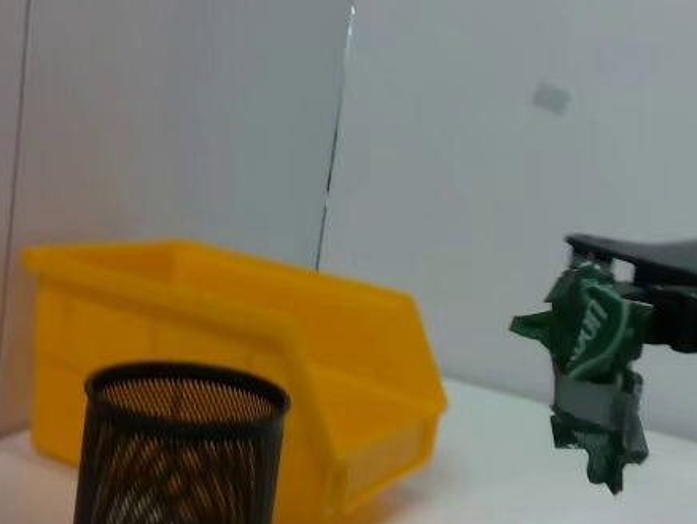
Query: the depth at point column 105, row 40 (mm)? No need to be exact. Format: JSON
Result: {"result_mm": 624}
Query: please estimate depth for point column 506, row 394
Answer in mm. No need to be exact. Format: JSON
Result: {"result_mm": 881}
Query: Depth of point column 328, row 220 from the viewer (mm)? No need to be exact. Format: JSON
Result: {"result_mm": 946}
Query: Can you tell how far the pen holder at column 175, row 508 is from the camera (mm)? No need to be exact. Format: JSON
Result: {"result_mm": 364}
